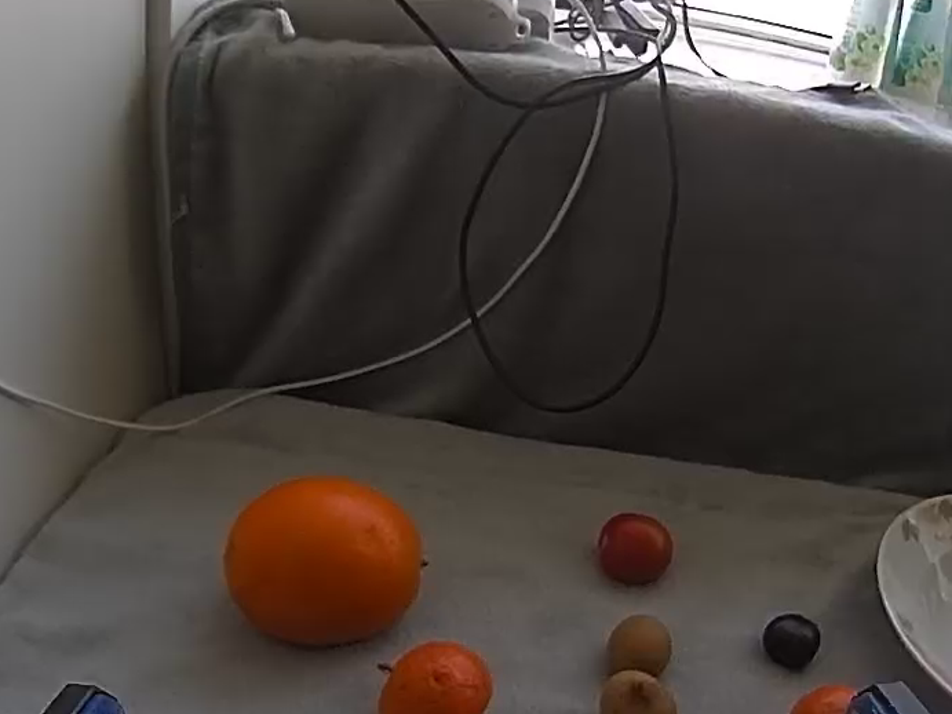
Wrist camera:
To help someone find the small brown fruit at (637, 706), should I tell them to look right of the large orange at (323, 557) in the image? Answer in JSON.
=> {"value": "yes"}
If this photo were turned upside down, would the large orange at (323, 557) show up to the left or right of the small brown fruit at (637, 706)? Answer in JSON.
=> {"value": "right"}
